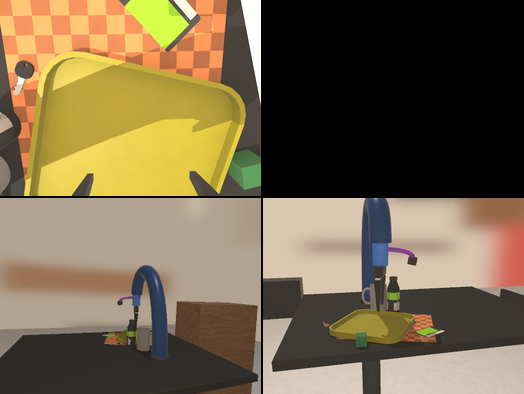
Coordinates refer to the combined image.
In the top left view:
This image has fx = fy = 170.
Operator: Would a move to the left bring the gripper in line with the cube? Reply YES or NO.
Robot: NO.
Operator: How much distance separates the camera from the cube? Report lengths in cm. Leave out the unit.
Robot: 20.4
